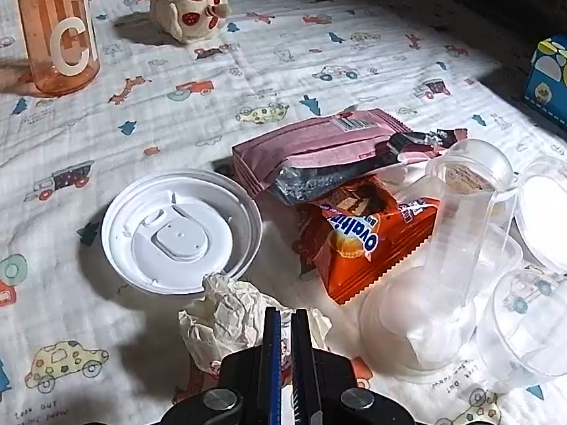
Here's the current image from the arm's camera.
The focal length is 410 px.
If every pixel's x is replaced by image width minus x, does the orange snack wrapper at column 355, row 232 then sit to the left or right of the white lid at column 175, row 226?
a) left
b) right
a
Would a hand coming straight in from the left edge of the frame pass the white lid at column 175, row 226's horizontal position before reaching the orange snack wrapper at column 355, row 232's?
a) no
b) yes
b
